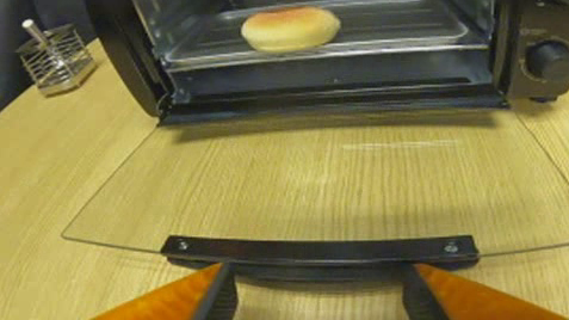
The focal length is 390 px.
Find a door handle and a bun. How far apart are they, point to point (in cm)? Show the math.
Door handle: pixel (320, 247), depth ≈ 19.4 cm
Bun: pixel (290, 28), depth ≈ 27.0 cm
Difference in the image plane ≈ 15.6 cm
Depth difference = 27.0 - 19.4 = 7.6 cm
Straight-line distance = √(difference in the image plane² + depth difference²) = √(15.6² + 7.6²) = 17.4 cm
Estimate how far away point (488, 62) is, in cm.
27.7
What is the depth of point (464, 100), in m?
0.281
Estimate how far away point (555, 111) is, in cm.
28.6
